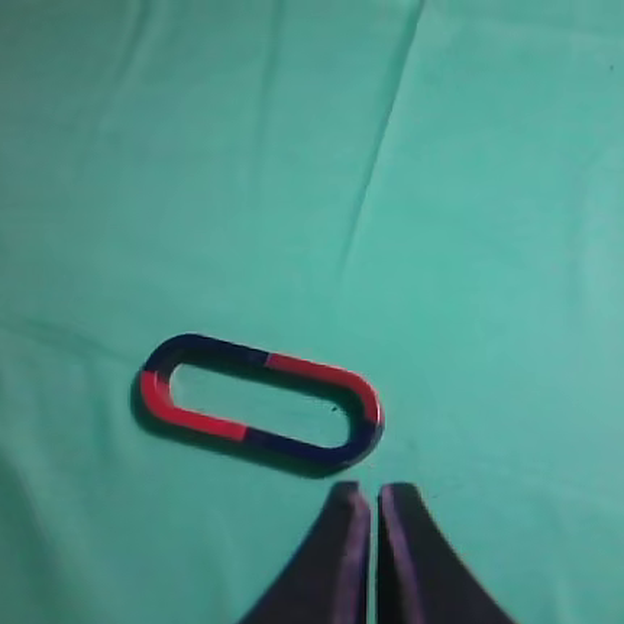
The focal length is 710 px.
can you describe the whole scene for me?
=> the view looks down on a green, slightly creased cloth that fills the background. a long rounded loop with alternating red and dark blue sections lies on it, left of the middle. two dark gripper fingers poke in from the bottom edge.
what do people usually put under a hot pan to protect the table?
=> a trivet
Along the line the hand is pointing, how far ahead of the fingertips does the magnet at [294, 448] lie (cm)? Tell me briefly.
=> 27.3 cm in the pointing direction.
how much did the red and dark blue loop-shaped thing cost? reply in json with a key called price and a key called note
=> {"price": null, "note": "can't tell the price from a photo"}
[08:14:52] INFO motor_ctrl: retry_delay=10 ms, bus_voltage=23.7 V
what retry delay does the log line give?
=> the retry delay is 10 ms.
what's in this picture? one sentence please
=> a red and dark blue loop shape lies on a green cloth, with dark gripper fingers showing at the bottom edge.
